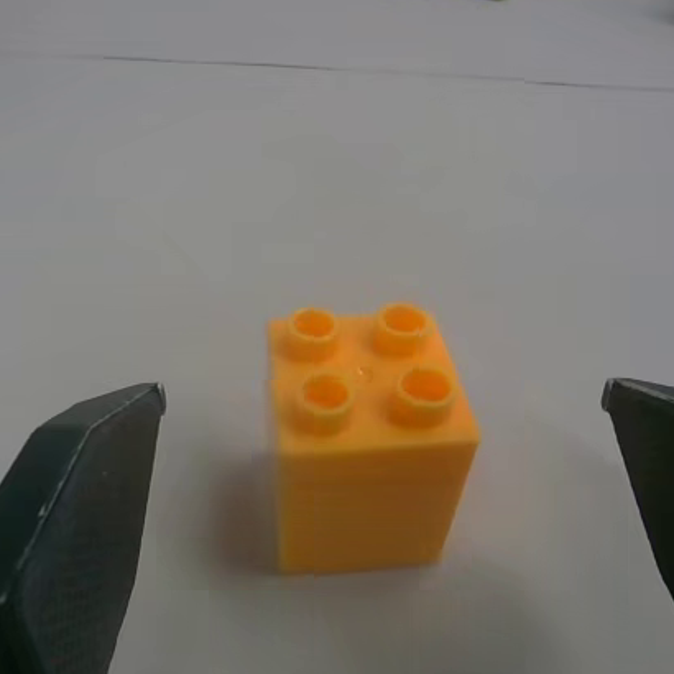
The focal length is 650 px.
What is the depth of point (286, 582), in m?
0.12
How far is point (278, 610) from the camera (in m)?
0.12
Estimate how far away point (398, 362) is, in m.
0.11
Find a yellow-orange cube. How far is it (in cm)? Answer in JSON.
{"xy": [365, 436], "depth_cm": 9.8}
